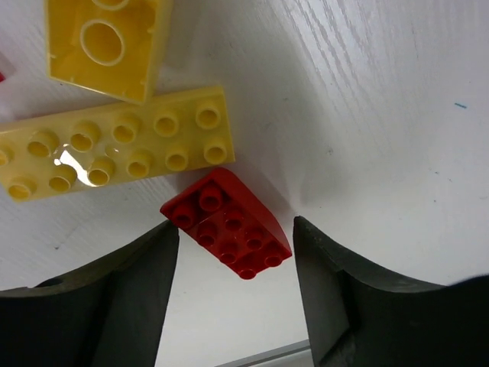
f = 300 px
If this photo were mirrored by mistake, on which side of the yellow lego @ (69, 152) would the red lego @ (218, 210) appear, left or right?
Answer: left
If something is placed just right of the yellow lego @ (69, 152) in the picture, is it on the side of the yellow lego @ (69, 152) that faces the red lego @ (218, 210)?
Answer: yes
